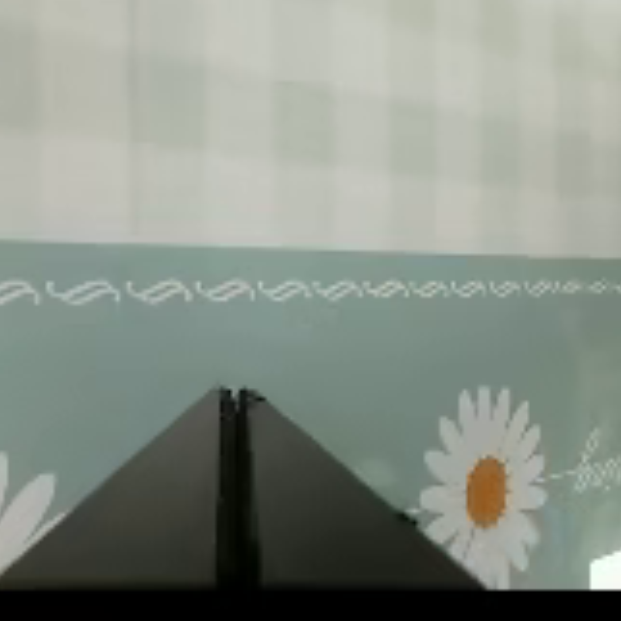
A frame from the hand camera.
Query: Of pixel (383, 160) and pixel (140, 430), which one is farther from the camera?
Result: My answer is pixel (383, 160).
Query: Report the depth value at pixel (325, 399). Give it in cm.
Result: About 43.4 cm.
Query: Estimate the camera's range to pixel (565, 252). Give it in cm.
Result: 57.6 cm, roughly.
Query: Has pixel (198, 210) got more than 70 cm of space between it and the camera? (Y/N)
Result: N.
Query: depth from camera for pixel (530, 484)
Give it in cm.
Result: Roughly 55.0 cm.
